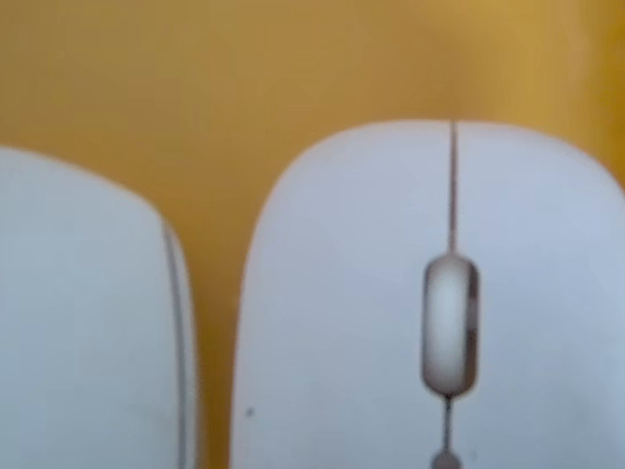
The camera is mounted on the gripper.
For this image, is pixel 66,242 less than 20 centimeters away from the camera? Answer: Yes.
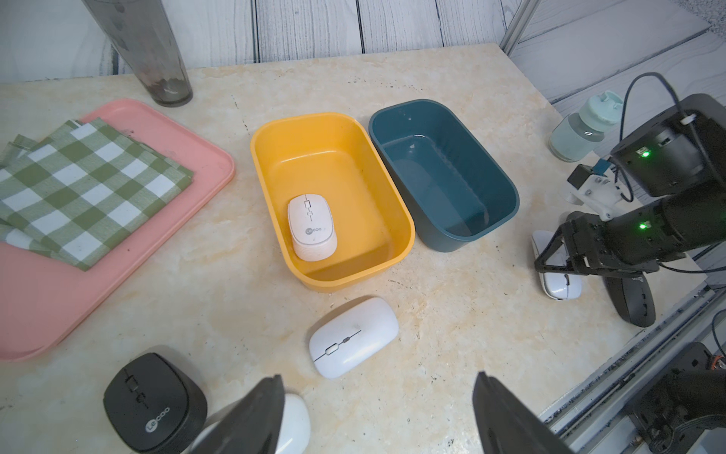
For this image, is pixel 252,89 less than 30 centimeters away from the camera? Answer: No.
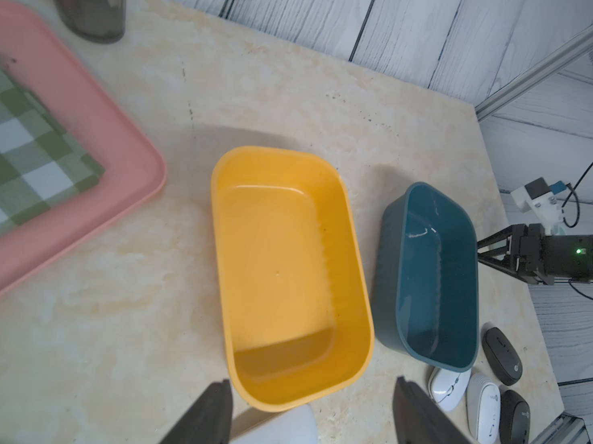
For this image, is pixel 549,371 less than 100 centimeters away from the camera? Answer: Yes.
